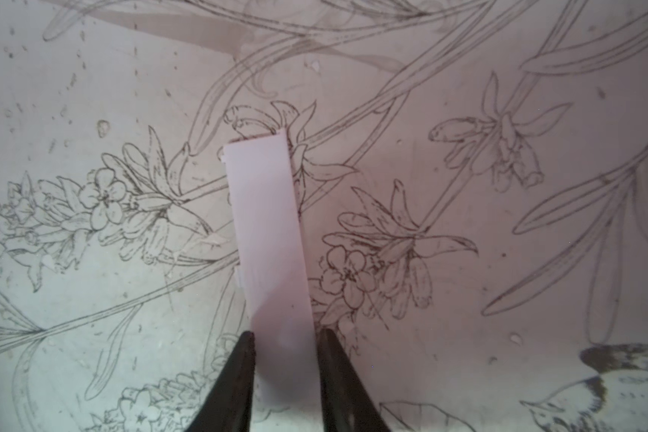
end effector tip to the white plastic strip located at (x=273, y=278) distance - 24 millimeters
